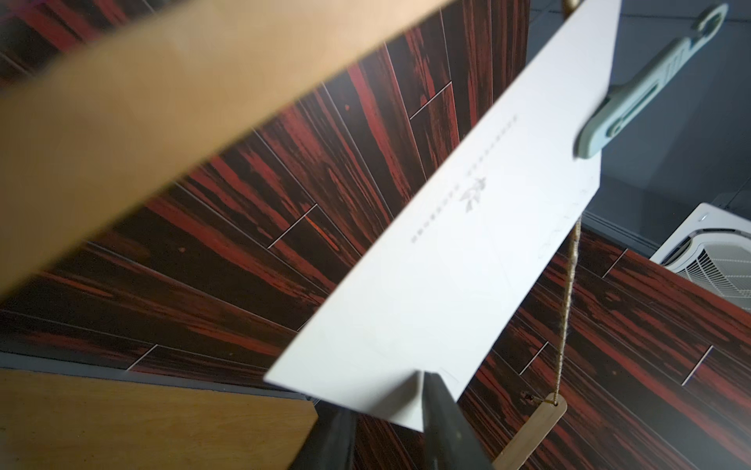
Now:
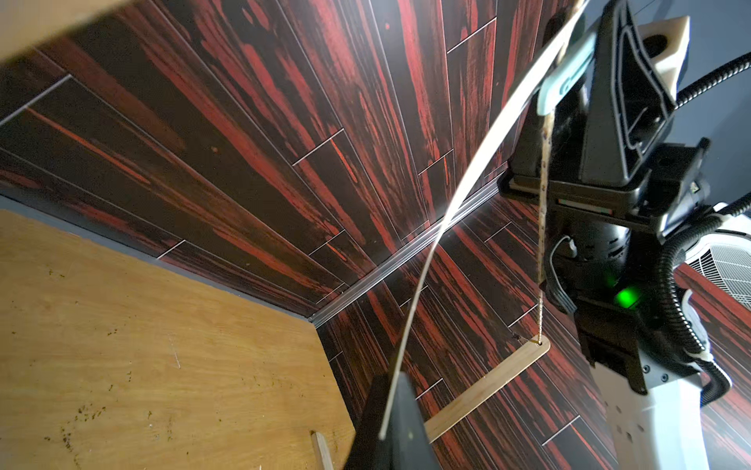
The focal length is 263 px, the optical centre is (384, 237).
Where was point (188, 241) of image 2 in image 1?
[161, 344]
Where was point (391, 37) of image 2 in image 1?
[352, 116]
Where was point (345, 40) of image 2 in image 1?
[307, 126]
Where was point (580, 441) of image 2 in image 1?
out of view
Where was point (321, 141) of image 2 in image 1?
[295, 220]
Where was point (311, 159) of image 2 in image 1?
[287, 239]
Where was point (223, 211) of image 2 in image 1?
[197, 306]
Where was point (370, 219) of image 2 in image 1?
hidden
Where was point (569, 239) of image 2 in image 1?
moved
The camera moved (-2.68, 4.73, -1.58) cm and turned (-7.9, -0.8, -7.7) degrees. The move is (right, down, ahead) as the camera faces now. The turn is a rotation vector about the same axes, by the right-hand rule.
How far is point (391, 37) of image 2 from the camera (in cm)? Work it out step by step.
In image 1: (352, 116)
Lens distortion: small, but non-square pixels can throw off triangulation
Estimated depth: about 39.4 cm
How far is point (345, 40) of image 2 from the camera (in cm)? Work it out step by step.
In image 1: (307, 126)
Lens distortion: small, but non-square pixels can throw off triangulation
Estimated depth: about 36.6 cm
